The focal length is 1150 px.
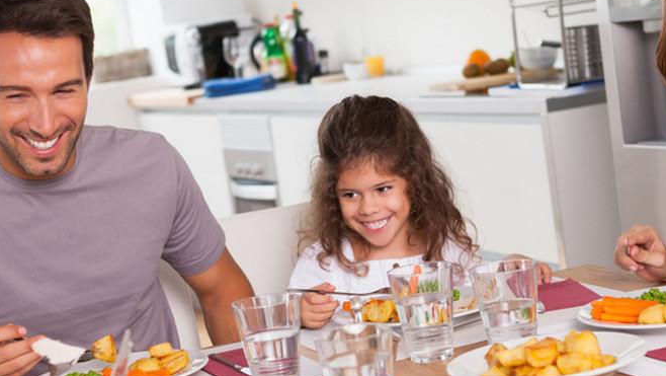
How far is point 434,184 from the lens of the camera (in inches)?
89.7

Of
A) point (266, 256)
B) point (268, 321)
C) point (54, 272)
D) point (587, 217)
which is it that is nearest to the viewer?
point (268, 321)

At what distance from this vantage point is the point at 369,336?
1.09m

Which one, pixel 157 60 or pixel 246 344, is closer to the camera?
pixel 246 344

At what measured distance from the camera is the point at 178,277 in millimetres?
2221

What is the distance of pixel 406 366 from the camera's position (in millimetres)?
1463

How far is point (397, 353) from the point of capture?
1.54 meters

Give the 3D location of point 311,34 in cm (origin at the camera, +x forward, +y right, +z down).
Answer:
(571, -11, -76)

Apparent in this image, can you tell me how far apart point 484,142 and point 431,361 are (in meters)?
1.94

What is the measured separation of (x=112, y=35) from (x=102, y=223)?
192 inches

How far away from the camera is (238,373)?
1.55m

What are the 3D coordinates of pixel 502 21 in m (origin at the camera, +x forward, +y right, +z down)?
(4.18, 0.62, -0.60)

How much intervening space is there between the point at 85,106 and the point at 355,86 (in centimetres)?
289

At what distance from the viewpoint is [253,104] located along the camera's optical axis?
15.6 ft

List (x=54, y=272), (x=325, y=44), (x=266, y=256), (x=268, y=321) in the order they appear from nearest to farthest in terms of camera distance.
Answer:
(x=268, y=321)
(x=54, y=272)
(x=266, y=256)
(x=325, y=44)

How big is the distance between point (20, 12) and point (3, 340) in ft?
1.94

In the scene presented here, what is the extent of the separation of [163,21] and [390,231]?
426cm

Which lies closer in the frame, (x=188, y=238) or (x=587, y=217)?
(x=188, y=238)

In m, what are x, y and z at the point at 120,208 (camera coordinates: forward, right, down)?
(2.01, -0.37, 0.04)

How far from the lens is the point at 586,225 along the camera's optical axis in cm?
322

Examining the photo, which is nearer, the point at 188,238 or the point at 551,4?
the point at 188,238

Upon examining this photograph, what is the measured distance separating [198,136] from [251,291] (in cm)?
327

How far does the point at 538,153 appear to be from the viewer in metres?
3.15
